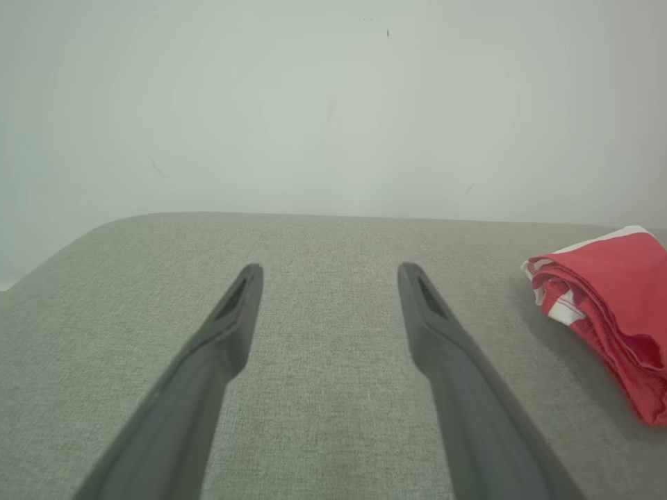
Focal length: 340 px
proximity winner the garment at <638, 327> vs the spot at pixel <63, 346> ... the garment at <638, 327>
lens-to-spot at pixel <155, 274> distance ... 33.2 cm
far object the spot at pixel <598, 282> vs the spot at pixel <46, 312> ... the spot at pixel <46, 312>
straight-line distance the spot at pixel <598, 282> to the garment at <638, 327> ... 3.8 cm
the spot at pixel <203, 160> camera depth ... 61.0 cm
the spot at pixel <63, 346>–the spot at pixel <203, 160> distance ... 43.4 cm
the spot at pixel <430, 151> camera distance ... 61.0 cm
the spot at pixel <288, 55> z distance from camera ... 54.2 cm
